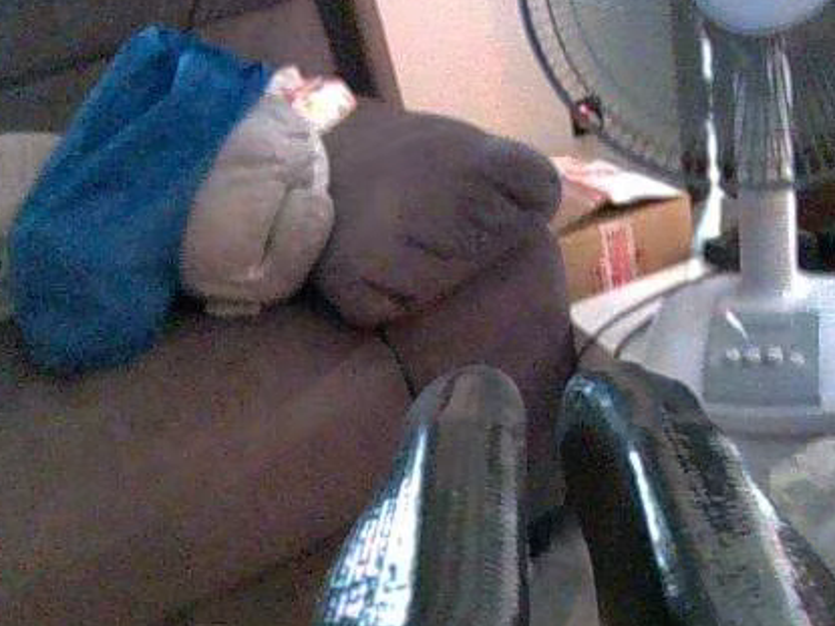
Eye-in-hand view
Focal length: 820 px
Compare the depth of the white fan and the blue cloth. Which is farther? The blue cloth sits farther back.
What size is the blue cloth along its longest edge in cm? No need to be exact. Somewhere around 39 cm.
